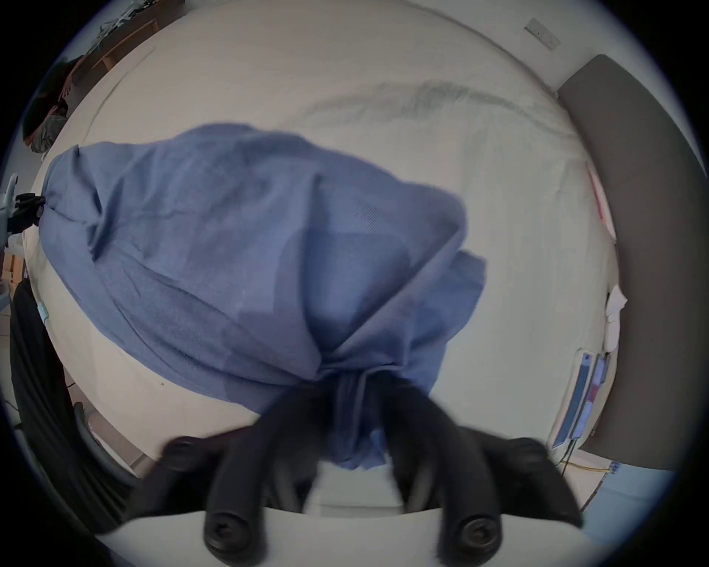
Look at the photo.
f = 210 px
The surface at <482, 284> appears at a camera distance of 13.9 cm.
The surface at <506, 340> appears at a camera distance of 14.6 cm.
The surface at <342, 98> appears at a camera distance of 13.4 cm.
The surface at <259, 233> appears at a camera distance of 11.2 cm.
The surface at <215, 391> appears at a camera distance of 10.3 cm.
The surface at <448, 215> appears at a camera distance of 13.2 cm.
